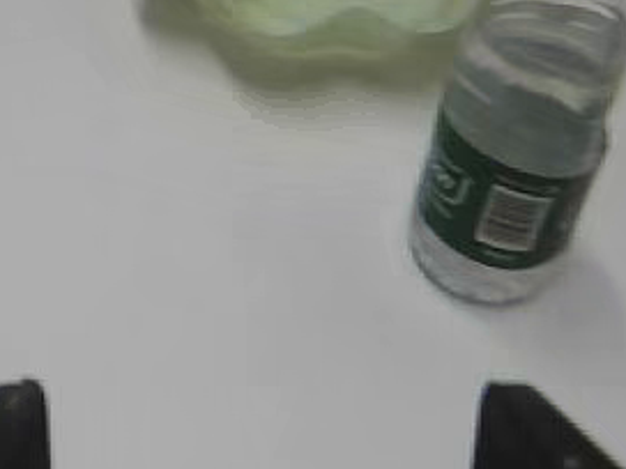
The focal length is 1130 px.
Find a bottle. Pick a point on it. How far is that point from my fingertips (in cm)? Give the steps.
Where the fingertips would meet: at (253, 458), depth: about 12.0 cm
Bottle: at (516, 155), depth: about 37.7 cm
Ahead = object depth - fingertip depth = 37.7 - 12.0 = 25.7 cm
Right of the fingertips: about 9.2 cm
Down from the fingertips: about -3.4 cm
Distance = sqrt(ahead^2 + right^2 + down^2) = sqrt(25.7^2 + 9.2^2 + (-3.4)^2) = 27.5 cm
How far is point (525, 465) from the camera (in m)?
0.098
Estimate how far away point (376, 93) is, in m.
0.516
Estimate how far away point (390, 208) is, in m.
0.467
